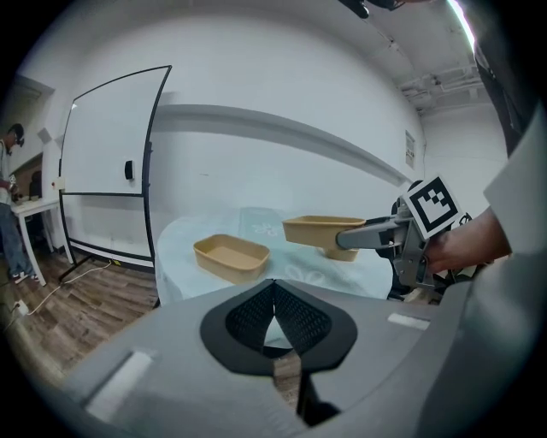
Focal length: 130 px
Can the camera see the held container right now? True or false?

True

